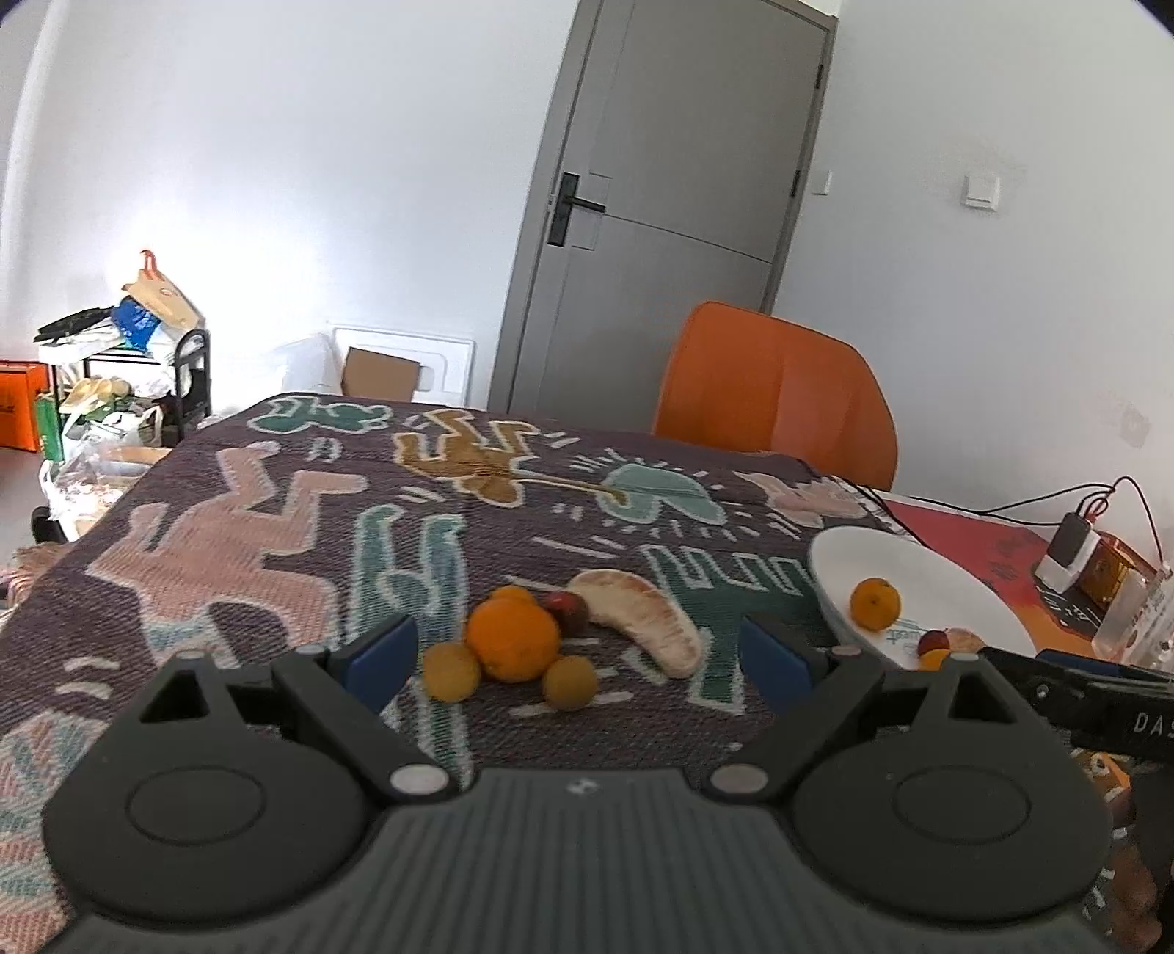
Input: Distance from camera: which is greater, the small yellow-brown fruit seen at (569, 684) or the plate seen at (939, 594)? Answer in JSON.
Output: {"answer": "plate"}
Input: For this image, determine the depth of the orange seen at (874, 607). Use centimetres. Answer in JSON.
Output: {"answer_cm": 33}
Input: narrower than 1 centimetre, the small yellow-brown fruit seen at (569, 684)? Answer in JSON.
Output: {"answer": false}
